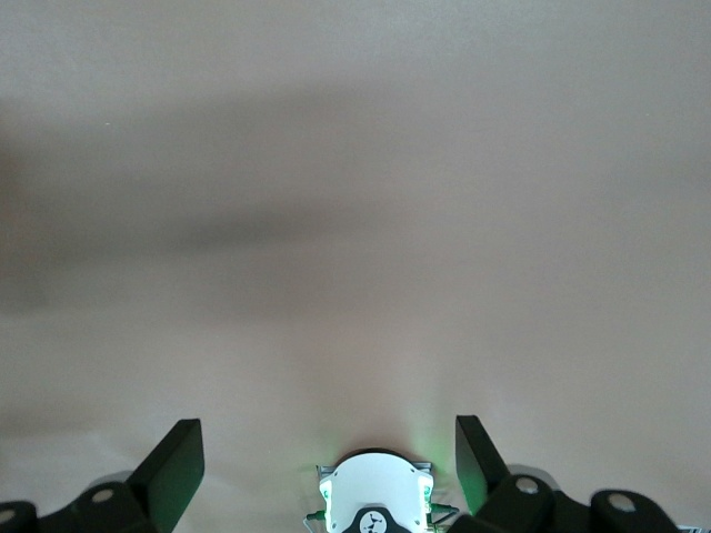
[INFO] farther object (the point at <369, 449> | the point at <294, 223>): point at <369, 449>
[INFO] depth at the point at <432, 42> (millimeters): 415
[INFO] front-most of the point at <541, 429>, the point at <613, 261>: point at <613, 261>
[INFO] the point at <599, 153>/the point at <111, 328> closer to camera: point at <599, 153>
